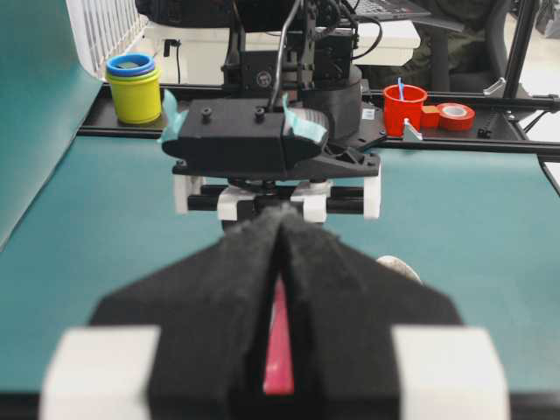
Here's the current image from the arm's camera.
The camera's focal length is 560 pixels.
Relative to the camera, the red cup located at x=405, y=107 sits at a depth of 800 millimetres.
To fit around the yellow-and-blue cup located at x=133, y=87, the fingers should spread 72 millimetres.
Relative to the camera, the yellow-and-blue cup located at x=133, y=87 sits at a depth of 811 millimetres.
